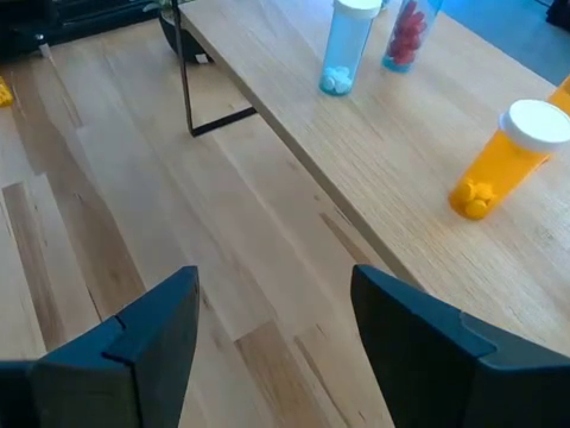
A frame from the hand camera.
Is it an upward or downward move in the gripper's image to point at the yellow medicine bottle at pixel x=537, y=128?
Answer: up
Which way, and how far, should the hand shift sideways to be centered on the teal-blue medicine bottle at pixel x=336, y=71 (cm)?
Answer: right 4.9
Need the left-right offset of the yellow medicine bottle at pixel x=537, y=128 wrt the fingertips. In cm, please.
Answer: right 11.1
In image space from the wrist cam, does the gripper go up or down toward the teal-blue medicine bottle at pixel x=336, y=71?
Answer: up
In the direction the gripper is pointing, how far off is the teal-blue medicine bottle at pixel x=336, y=71 (cm)? Digits only.
Answer: 17.3
What advance is still needed to bring the fingertips level with the yellow medicine bottle at pixel x=537, y=128 (cm)? Digits only.
Answer: 6.5
